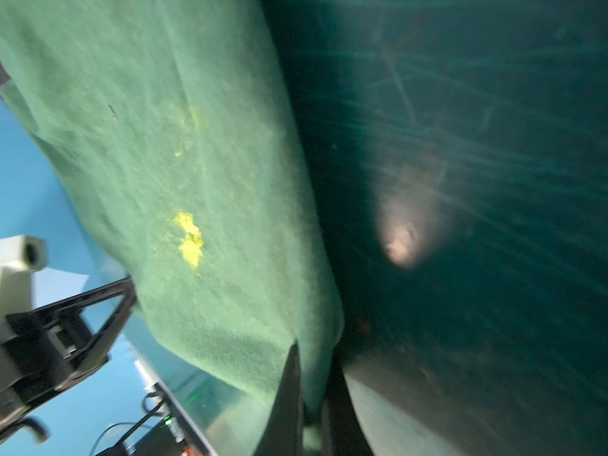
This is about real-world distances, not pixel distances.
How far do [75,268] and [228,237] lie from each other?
2.097 feet

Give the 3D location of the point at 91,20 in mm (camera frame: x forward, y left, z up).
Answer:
(87, 76, 70)

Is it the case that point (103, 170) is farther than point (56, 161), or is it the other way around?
point (56, 161)

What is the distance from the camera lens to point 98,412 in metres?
0.636

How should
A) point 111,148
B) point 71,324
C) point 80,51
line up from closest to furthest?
point 80,51 < point 111,148 < point 71,324

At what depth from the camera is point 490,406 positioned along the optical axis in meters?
0.063

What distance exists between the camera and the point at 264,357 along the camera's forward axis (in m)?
0.119

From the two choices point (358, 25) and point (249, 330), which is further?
point (249, 330)

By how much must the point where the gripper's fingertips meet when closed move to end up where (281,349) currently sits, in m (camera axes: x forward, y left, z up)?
(0.011, 0.007, -0.001)

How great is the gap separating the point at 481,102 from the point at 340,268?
5.1 cm

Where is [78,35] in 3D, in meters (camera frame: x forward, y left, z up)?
(0.098, 0.092, 0.073)

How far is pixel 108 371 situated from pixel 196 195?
77.6cm

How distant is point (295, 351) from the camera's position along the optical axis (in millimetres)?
87

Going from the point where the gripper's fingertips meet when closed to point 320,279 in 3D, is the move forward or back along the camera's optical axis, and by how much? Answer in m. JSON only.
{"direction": "back", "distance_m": 0.019}

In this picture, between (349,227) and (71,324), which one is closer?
(349,227)

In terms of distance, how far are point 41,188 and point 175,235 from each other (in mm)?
578

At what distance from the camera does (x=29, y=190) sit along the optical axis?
0.475 meters

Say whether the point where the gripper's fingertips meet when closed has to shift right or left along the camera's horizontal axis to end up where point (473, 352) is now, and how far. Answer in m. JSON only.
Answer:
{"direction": "right", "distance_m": 0.041}

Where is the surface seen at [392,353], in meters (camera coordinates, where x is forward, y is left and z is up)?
(0.077, -0.026, -0.034)

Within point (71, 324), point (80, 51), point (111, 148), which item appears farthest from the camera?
point (71, 324)

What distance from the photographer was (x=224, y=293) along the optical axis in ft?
0.387

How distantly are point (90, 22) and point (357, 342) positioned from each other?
0.141 metres

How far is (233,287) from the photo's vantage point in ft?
0.363

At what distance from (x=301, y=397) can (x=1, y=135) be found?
0.686 m

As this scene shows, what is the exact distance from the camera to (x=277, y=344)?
4.26 inches

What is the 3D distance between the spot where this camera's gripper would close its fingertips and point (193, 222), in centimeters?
6.7

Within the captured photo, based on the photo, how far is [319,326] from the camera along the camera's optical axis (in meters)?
0.080
